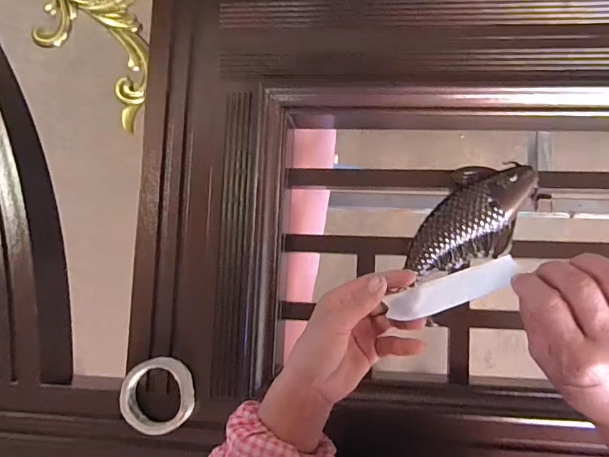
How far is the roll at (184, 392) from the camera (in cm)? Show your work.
Edge pixels: (158, 356), (158, 437)
True size: about 10.3 cm
Size in pixels = 437 - 356 = 81 px
Focal length: about 430 px
Distance from the camera = focal length * true size / size in pixels = 430 * 10.3 / 81 = 54.7 cm
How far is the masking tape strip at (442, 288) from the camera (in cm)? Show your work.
Edge pixels: (386, 313), (517, 267)
True size: about 12.1 cm
Size in pixels = sqrt((517 - 386)^2 + (313 - 267)^2) = 139 px
Distance from the camera = focal length * true size / size in pixels = 430 * 12.1 / 139 = 37.4 cm
